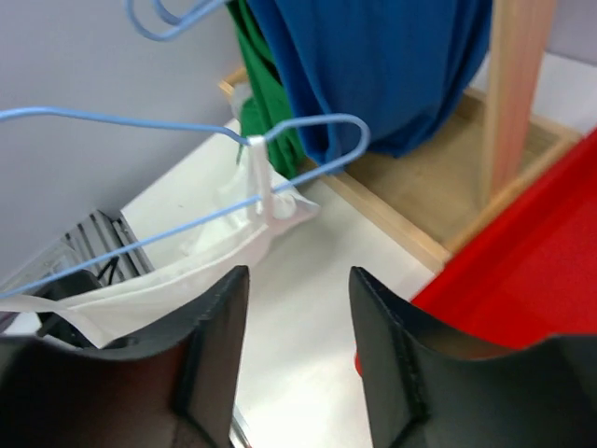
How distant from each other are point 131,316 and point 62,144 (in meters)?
0.429

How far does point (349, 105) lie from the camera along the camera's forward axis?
1.162 feet

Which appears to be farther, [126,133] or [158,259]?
[126,133]

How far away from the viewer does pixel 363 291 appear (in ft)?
0.386

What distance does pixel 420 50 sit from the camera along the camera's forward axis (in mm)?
332

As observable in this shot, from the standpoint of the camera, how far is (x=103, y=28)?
566mm

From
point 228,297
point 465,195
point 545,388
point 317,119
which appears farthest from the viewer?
point 465,195

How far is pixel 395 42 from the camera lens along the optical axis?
0.310 m

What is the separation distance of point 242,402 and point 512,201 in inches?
15.36

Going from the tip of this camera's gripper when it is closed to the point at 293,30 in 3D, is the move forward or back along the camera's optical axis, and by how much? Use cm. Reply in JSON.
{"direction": "forward", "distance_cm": 9.6}

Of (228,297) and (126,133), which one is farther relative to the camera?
(126,133)

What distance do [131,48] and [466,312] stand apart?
2.125 ft

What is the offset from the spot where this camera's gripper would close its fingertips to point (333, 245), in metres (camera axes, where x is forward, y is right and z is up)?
(0.370, 0.046, -0.006)

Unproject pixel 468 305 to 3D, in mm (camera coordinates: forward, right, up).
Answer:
(417, 191, -89)

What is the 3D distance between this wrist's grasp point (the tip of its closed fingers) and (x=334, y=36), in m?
0.208

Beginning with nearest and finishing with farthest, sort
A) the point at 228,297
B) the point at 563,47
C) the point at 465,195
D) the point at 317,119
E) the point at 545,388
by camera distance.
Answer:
the point at 545,388 < the point at 228,297 < the point at 317,119 < the point at 465,195 < the point at 563,47

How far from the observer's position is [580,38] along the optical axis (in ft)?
1.747

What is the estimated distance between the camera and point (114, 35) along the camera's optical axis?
1.905 ft

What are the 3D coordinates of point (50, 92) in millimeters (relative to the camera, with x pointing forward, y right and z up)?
(573, -399, 215)

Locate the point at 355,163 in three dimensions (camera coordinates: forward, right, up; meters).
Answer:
(0.574, 0.084, 0.101)

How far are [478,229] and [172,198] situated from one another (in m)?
0.519

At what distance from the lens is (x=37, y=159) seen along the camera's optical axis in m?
0.617

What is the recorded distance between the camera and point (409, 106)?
15.71 inches

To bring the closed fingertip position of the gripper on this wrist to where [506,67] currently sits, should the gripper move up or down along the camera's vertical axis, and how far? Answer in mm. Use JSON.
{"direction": "up", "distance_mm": 139}

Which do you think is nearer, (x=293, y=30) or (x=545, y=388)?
(x=545, y=388)

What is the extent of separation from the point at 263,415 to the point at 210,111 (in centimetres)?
58.9

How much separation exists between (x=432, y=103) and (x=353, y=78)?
0.427ft
